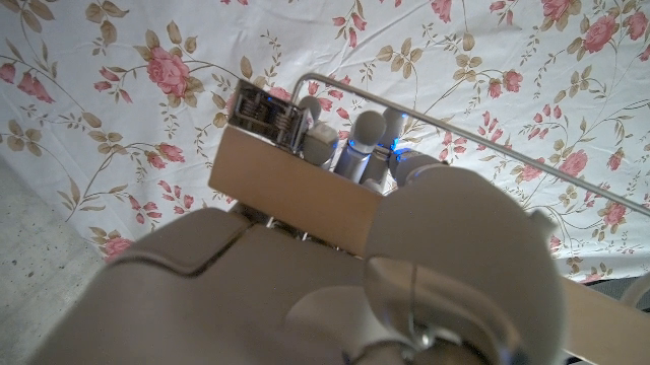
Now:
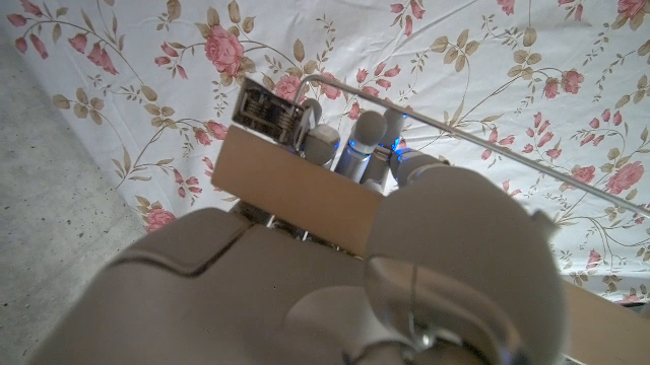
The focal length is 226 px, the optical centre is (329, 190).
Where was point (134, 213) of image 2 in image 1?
[91, 245]
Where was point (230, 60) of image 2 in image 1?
[175, 81]
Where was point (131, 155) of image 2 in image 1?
[79, 185]
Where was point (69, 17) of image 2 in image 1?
out of view
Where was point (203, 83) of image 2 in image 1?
[150, 106]
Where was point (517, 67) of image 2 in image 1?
[461, 70]
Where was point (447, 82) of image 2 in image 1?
[397, 89]
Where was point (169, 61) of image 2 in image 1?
[110, 86]
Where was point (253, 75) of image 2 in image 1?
[202, 95]
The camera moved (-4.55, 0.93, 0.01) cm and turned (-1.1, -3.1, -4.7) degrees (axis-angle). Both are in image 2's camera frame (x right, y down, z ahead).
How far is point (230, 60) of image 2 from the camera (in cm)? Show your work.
Same point in image 1: (175, 81)
Lens distortion: small, but non-square pixels can throw off triangulation
Estimated depth ≈ 34.2 cm
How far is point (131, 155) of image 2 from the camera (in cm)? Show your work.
Same point in image 1: (79, 185)
Lens distortion: small
Without the rotation = (79, 185) rotated by (1.1, 3.1, 4.7) degrees = (106, 162)
Disparity in x = 106 − 131 = -25 px
Pixels from centre = 106 − 329 = -223 px
Depth = (focal length × move right − pixels from centre × move ahead) ÷ disparity = (226 × (-4.55) − (-223) × 0.01) ÷ (-25) = (-1028.3 − (-2.23)) ÷ (-25) = -1026.07 ÷ (-25) = 41.0 cm
